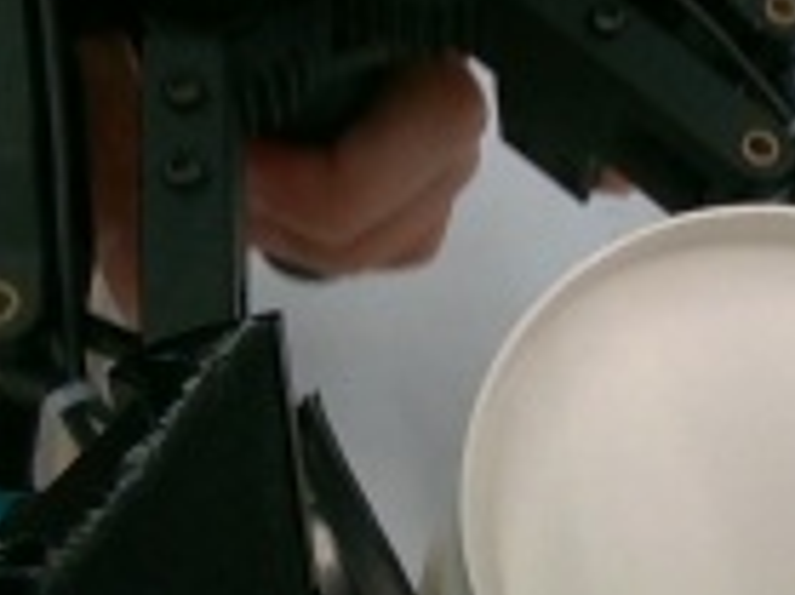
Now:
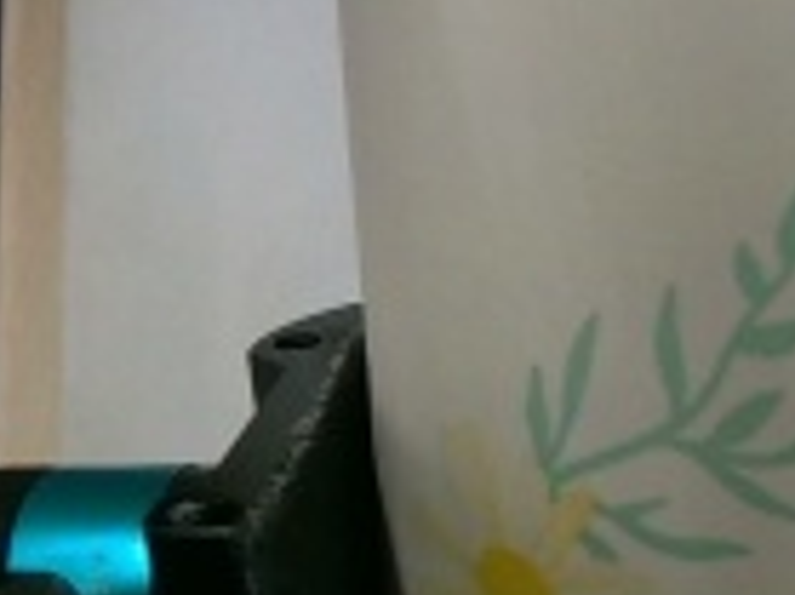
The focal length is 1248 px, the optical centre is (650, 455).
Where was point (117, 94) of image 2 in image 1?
out of view
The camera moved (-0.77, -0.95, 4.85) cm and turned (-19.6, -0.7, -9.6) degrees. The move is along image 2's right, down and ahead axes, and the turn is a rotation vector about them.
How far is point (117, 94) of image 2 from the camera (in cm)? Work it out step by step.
In image 1: out of view, so can't triangulate
Depth ~ 23.0 cm
